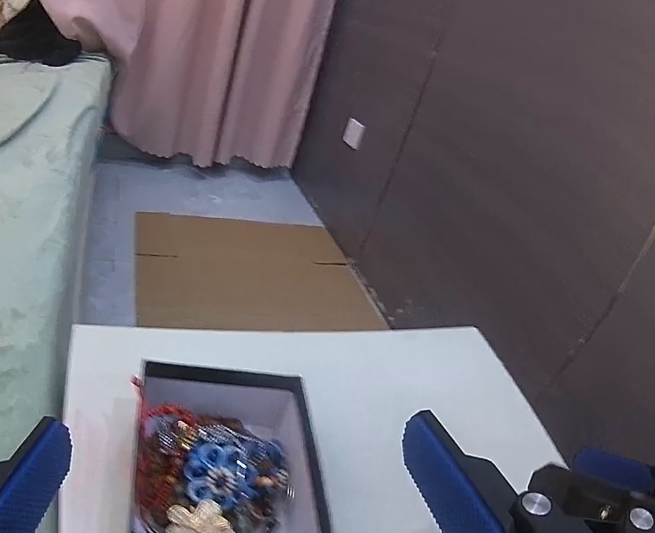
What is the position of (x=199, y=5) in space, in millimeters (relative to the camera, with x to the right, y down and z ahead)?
(-396, -922, 1255)

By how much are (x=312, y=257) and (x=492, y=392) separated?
3.320 feet

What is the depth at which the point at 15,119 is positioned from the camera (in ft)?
1.979

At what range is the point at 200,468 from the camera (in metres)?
0.212

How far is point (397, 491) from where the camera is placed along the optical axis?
11.39 inches

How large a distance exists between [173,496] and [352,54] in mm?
1524

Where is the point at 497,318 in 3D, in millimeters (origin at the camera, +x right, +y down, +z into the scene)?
(375, 105, 885)

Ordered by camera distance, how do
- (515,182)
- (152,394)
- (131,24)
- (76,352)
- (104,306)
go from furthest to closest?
(131,24) > (104,306) > (515,182) > (76,352) > (152,394)

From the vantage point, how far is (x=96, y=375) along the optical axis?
0.904ft

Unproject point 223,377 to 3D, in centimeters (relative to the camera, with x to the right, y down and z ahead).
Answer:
(-6.4, 6.9, 25.8)

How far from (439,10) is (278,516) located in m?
1.220

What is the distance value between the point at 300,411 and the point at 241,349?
0.112m

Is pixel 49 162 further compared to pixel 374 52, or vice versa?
pixel 374 52

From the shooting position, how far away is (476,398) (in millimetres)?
405

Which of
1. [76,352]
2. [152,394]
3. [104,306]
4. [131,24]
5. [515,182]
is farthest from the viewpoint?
[131,24]

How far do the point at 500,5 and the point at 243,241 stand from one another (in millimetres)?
1027

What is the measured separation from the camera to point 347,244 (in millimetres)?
1445

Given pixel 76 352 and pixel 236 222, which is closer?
pixel 76 352

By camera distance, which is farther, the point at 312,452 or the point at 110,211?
the point at 110,211

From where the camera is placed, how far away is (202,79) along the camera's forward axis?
141.6 cm

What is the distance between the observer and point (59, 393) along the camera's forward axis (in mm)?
271

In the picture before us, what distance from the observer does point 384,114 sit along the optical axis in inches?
50.19

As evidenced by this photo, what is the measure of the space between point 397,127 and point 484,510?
4.090 feet
